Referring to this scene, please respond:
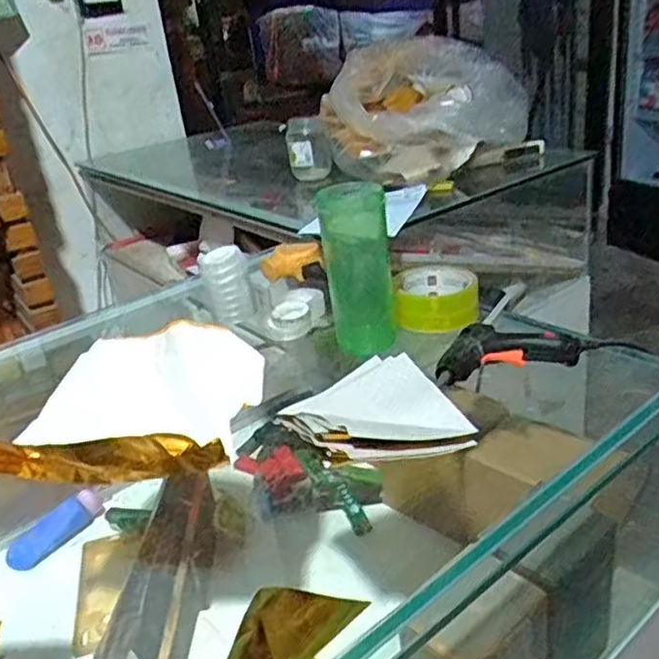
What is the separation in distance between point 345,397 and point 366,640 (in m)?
0.213

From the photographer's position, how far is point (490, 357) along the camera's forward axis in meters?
0.598

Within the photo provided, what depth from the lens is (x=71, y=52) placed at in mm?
1624

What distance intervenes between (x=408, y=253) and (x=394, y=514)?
1.352 ft

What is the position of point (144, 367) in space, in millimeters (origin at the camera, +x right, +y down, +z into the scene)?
(-160, 33, 593)

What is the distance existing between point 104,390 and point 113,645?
0.209 metres

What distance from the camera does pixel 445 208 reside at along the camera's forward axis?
1096 mm

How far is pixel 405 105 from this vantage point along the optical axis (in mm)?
1309

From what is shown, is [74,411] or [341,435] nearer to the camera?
[341,435]

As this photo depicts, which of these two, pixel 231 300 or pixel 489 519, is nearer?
pixel 489 519

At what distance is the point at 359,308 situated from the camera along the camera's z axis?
0.665m

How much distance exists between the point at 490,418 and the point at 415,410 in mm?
247

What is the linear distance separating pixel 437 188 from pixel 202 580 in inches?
27.48

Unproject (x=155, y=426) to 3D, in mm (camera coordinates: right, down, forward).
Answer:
(-145, 81, 569)

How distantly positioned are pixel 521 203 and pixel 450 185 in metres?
0.718

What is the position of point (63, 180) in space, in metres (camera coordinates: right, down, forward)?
(-0.663, -0.372, 1.702)

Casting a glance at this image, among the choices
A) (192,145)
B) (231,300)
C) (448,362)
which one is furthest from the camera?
(192,145)

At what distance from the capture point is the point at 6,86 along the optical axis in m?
1.551

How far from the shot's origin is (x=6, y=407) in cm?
150.8

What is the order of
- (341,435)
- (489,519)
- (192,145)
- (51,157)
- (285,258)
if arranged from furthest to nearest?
1. (192,145)
2. (51,157)
3. (285,258)
4. (489,519)
5. (341,435)

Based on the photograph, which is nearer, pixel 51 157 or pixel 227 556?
pixel 227 556

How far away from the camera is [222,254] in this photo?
2.403ft

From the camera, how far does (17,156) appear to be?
163.4 centimetres
